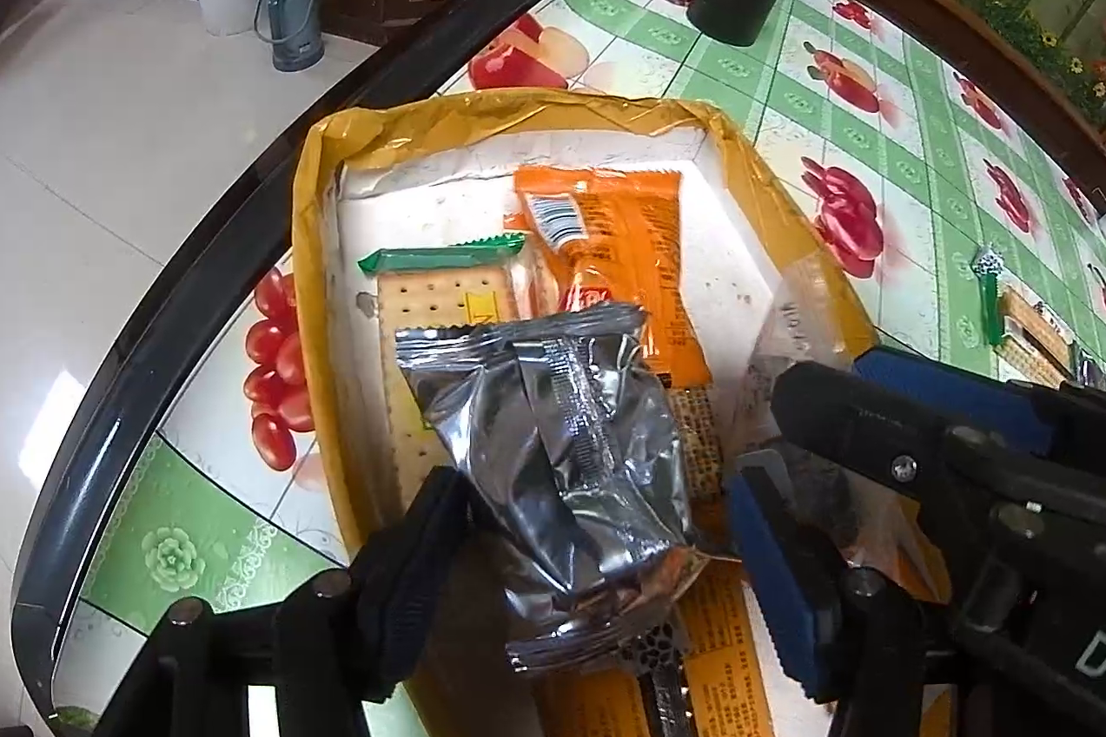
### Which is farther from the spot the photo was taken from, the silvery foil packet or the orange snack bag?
I think the orange snack bag.

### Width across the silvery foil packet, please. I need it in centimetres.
That'd be about 4.7 centimeters.

